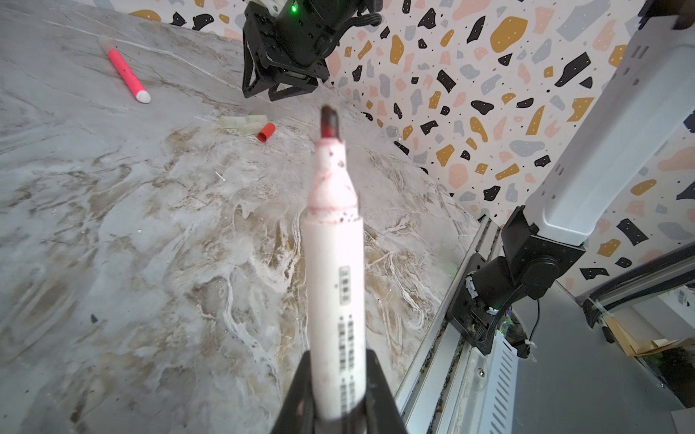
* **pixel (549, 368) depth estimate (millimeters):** 382
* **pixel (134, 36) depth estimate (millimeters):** 409
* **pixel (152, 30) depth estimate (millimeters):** 444
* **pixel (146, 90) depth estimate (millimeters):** 342
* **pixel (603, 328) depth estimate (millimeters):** 553
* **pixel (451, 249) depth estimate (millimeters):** 464
